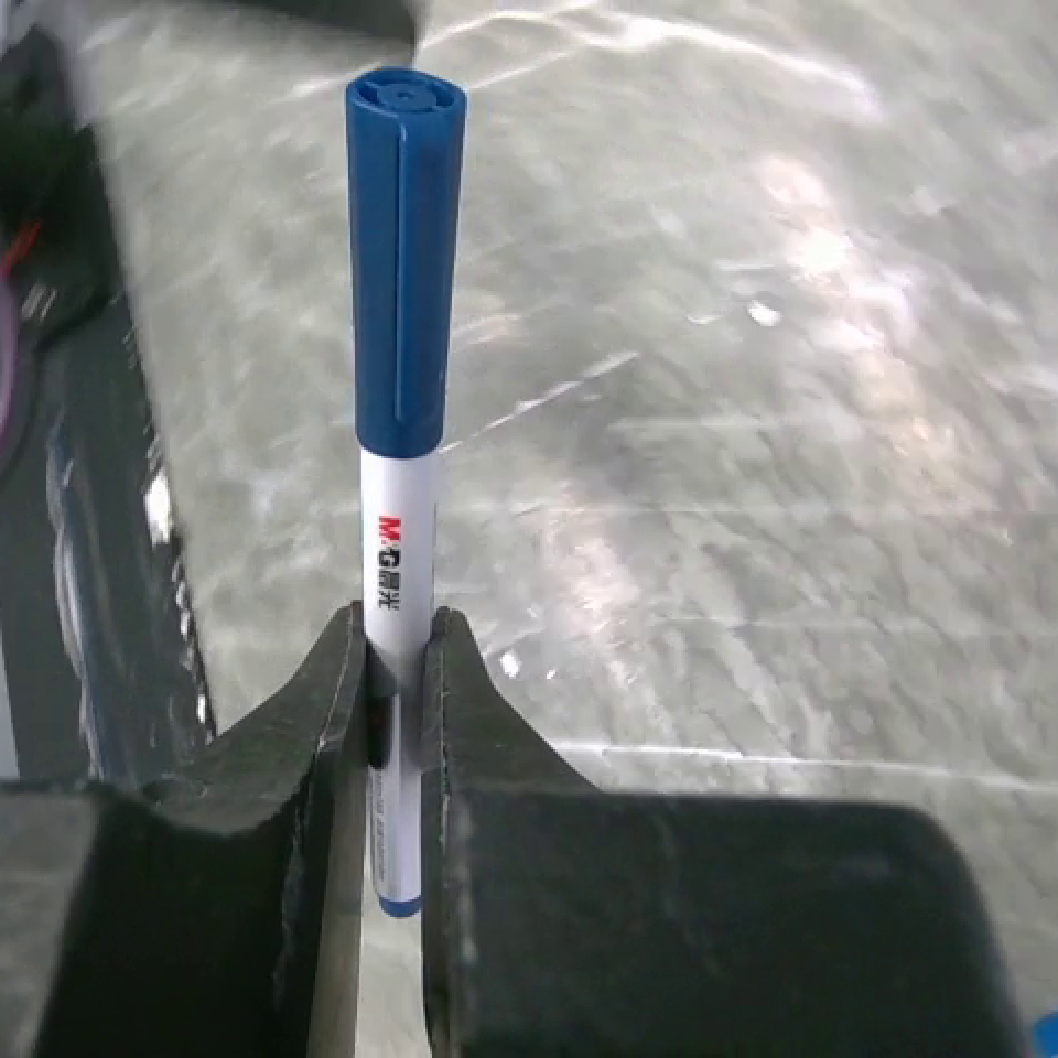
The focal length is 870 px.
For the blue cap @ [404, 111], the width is 1.1cm.
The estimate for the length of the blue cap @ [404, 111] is 4.2cm.
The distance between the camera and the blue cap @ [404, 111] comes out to 8.3cm.
